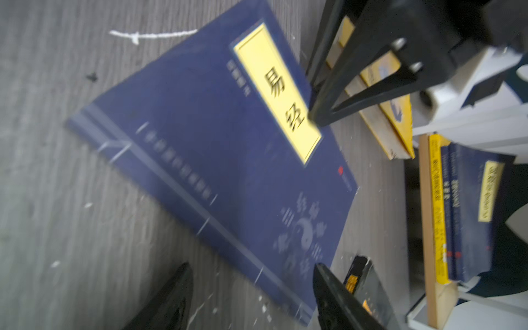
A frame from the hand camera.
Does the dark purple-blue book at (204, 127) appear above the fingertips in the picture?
yes
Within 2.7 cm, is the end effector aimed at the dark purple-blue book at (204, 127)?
no
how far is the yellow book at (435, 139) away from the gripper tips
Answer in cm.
35.6 cm
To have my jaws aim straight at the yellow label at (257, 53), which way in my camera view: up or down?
up
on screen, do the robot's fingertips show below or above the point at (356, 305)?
above
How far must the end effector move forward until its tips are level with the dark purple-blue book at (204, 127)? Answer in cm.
3.6 cm
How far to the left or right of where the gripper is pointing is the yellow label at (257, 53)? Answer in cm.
right 0.5 cm
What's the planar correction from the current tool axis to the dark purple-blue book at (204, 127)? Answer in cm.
left 2.4 cm, then up 6.0 cm
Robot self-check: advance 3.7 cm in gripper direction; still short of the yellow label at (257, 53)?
yes
